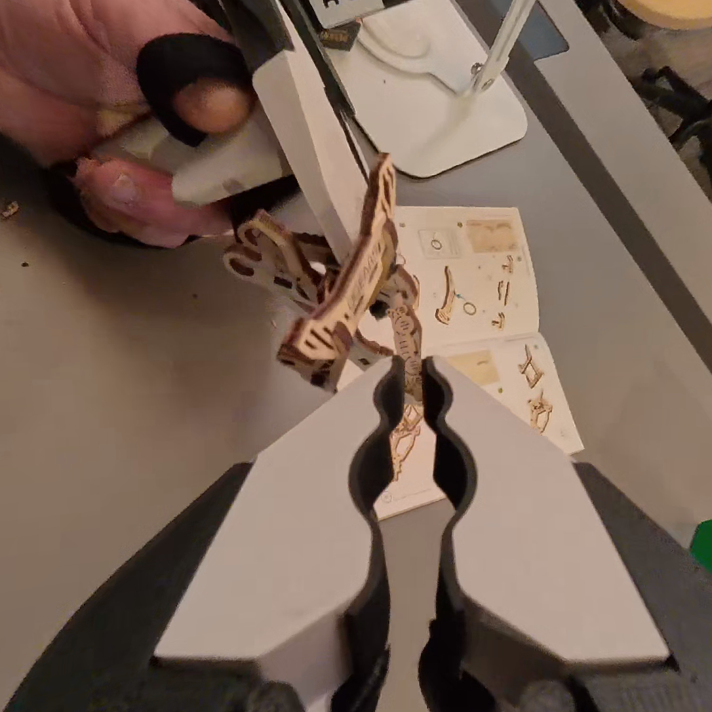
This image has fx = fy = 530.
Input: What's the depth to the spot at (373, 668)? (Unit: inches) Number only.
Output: 8.9
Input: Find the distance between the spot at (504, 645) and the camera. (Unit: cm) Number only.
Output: 6.2
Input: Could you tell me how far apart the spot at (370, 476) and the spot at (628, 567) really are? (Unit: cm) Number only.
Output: 4.7
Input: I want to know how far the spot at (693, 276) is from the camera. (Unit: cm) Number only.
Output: 47.5
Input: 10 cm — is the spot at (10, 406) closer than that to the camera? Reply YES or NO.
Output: NO
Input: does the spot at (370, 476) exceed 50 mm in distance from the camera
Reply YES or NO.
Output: YES
